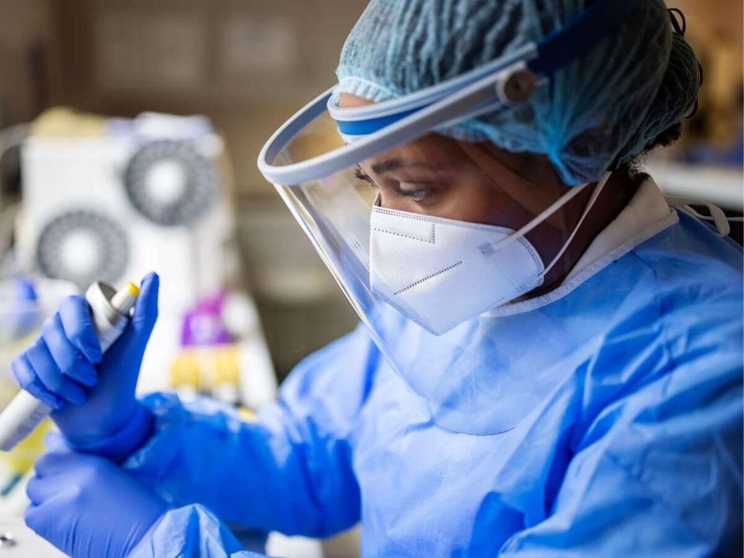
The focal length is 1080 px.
depth of the white elastic strap seen at 553,209
Use cm. Answer in JSON.
=> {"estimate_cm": 62.9}
depth of the blue latex glove seen at 92,376
Use cm. Answer in JSON.
=> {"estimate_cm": 74.8}
depth of the white n95 mask seen at 457,261
Use cm. Answer in JSON.
=> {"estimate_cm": 64.3}
